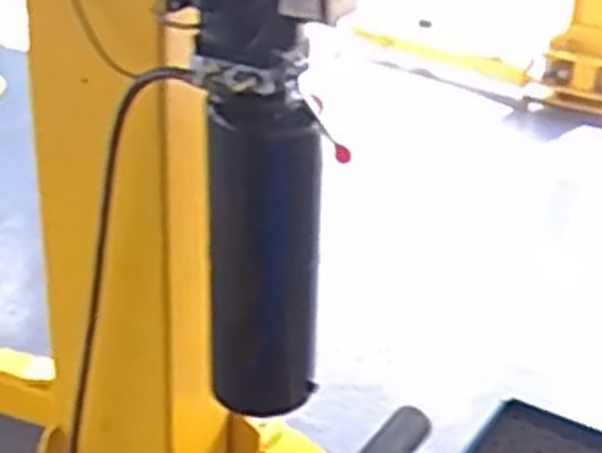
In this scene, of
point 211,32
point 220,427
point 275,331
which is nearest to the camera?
point 211,32

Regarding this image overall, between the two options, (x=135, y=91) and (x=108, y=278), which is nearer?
(x=135, y=91)

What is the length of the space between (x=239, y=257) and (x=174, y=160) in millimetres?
196

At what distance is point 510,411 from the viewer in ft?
3.081

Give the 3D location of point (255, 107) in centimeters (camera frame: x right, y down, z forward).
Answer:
(-6.9, -18.2, 160.9)

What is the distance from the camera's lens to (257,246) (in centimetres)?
169.4

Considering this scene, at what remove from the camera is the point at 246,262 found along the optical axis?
171.4 centimetres

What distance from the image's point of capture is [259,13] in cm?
151.4

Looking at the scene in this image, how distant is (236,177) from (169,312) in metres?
0.342

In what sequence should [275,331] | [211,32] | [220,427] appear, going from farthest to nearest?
[220,427] > [275,331] > [211,32]

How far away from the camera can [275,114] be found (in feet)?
5.363

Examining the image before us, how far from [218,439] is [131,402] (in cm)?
18.8

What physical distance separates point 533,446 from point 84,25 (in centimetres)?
122.4

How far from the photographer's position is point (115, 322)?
1923mm

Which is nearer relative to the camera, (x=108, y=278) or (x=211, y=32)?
(x=211, y=32)

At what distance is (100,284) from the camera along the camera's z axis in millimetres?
1861

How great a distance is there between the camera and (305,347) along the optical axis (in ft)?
5.650

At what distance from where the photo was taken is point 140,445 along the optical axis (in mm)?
2004

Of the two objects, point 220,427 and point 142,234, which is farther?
point 220,427

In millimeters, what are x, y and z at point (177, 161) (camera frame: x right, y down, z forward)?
(-204, -107, 1745)

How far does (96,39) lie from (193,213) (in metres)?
0.345

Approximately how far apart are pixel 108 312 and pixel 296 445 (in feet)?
1.693

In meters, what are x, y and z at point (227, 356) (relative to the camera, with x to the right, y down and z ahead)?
(-0.124, 0.219, 1.770)
